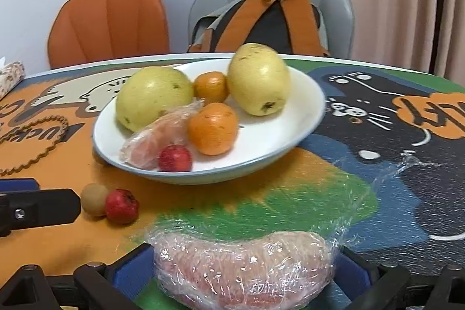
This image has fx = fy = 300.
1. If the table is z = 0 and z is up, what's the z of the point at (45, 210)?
Measured up from the table, the point at (45, 210) is at 2.8 inches.
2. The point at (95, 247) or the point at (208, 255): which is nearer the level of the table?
The one that's lower is the point at (95, 247).
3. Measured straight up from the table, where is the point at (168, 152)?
Relative to the table, the height of the point at (168, 152) is 1.1 inches.
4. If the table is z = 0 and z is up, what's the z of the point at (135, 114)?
Relative to the table, the height of the point at (135, 114) is 1.6 inches.
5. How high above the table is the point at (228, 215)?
Measured up from the table, the point at (228, 215) is at 0.0 inches.
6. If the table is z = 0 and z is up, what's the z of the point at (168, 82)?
Measured up from the table, the point at (168, 82) is at 2.3 inches.
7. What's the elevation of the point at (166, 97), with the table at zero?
The point at (166, 97) is 1.9 inches above the table.
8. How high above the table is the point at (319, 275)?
Measured up from the table, the point at (319, 275) is at 1.7 inches.
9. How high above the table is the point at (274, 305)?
Measured up from the table, the point at (274, 305) is at 1.6 inches.
